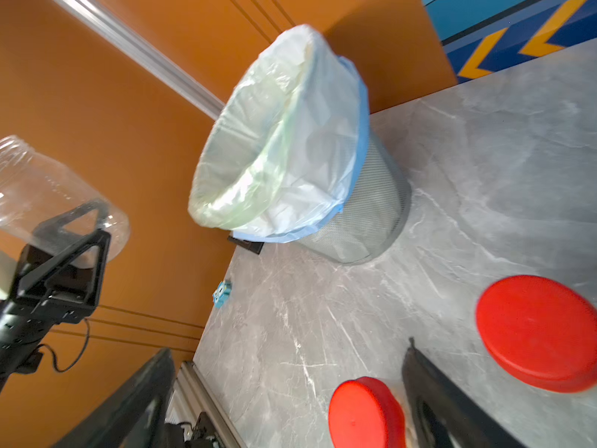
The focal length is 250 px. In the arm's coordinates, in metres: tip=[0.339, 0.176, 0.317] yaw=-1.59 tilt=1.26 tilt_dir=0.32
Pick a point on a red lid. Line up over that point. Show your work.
Red lid: at (545, 333)
Where the gripper would land: (497, 405)
Offset right in the image ≈ 0.069 m
Offset up in the image ≈ 0.029 m
Image right, in the arm's axes = (cos(yaw), sin(yaw)) = (cos(-1.59), sin(-1.59)) = (-0.019, -1.000)
Image up, in the arm's axes = (-sin(yaw), cos(yaw)) = (1.000, -0.019)
Move = offset right × image right + offset up × image up = 0.069 × (-0.019, -1.000) + 0.029 × (1.000, -0.019) = (0.028, -0.070) m
New position = tip + move = (0.339, 0.176) + (0.028, -0.070) = (0.367, 0.106) m
Distance to move = √(0.028² + (-0.070)²) = 0.075 m
Lined up to begin with (within 0.02 m)? 0.075 ≥ 0.02, so no
